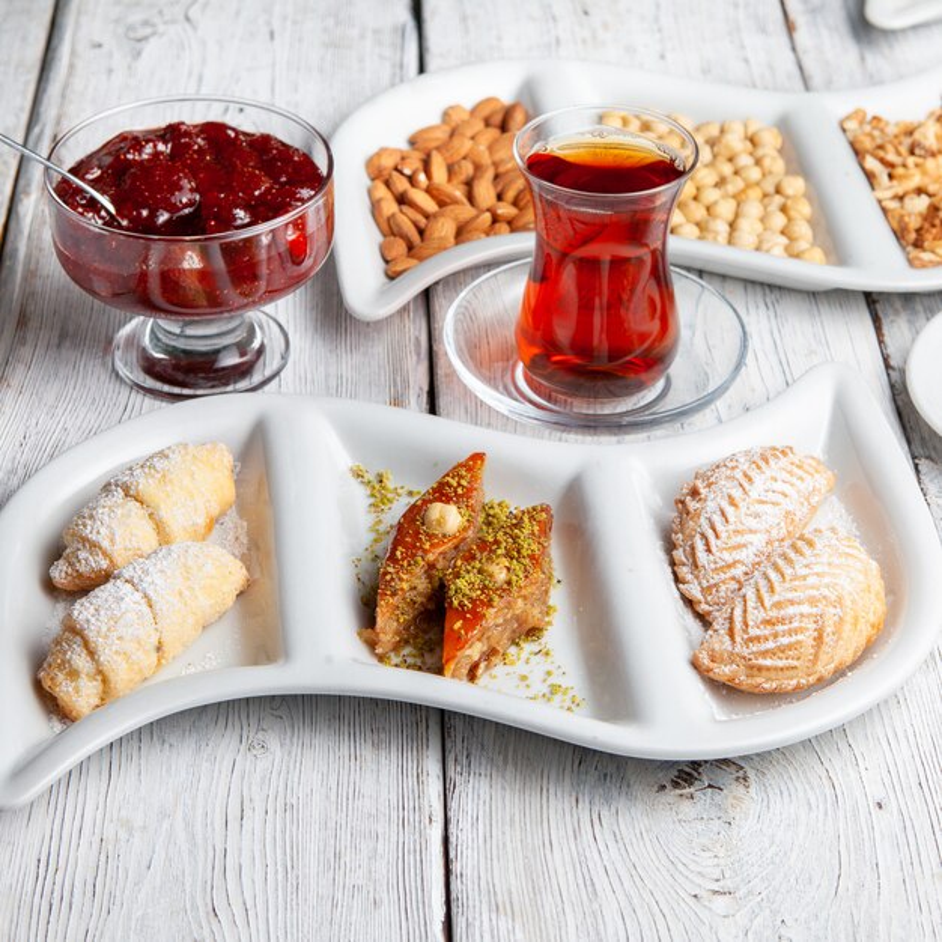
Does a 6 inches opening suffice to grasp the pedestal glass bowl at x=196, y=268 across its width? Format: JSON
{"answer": true}
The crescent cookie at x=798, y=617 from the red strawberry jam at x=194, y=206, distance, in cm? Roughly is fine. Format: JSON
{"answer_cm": 27}
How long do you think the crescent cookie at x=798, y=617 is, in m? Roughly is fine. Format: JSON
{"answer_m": 0.07}
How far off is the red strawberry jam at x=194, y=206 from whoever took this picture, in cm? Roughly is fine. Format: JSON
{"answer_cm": 72}
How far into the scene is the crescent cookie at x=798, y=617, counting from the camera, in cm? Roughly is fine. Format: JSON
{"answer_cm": 63}
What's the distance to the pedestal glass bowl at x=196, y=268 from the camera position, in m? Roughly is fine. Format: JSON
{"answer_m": 0.71}
